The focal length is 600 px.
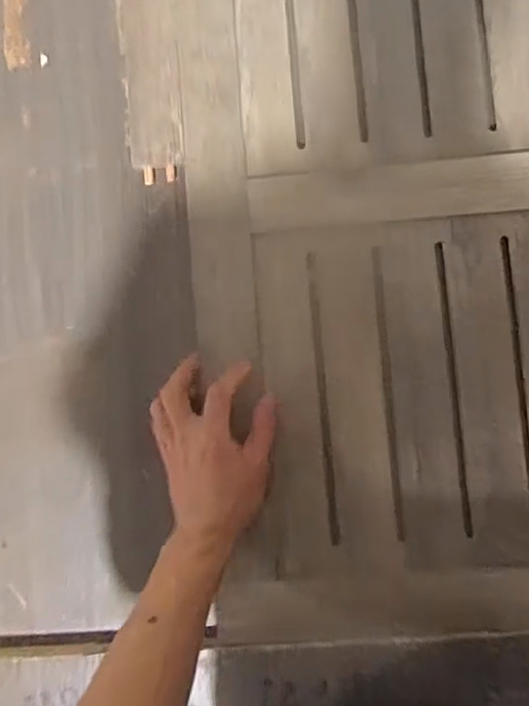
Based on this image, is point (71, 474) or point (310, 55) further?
point (71, 474)

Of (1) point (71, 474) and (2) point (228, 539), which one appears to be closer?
(2) point (228, 539)

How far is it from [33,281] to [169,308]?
0.448 ft

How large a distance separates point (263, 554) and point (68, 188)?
38.2 cm

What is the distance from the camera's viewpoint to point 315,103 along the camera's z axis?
52.5cm

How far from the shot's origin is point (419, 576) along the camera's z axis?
561 mm

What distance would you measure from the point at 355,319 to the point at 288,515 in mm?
183

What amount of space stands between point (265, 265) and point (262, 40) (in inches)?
8.37

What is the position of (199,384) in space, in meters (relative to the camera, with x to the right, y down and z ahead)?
(-0.057, 0.022, 0.549)

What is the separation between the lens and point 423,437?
55.0 cm

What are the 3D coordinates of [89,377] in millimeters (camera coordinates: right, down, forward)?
(-165, 16, 594)

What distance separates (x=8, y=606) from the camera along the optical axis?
2.020 ft

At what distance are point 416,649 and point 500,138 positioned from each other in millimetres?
447

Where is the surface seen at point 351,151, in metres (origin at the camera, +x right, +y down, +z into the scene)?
(0.080, -0.187, 0.526)

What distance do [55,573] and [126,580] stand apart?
0.07m

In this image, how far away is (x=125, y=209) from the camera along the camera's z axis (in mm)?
563

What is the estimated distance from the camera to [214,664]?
57.7 centimetres

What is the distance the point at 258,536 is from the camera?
57.6 cm

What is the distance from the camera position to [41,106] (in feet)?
1.85

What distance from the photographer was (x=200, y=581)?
0.49 m

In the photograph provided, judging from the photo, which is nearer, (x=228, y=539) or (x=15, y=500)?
(x=228, y=539)
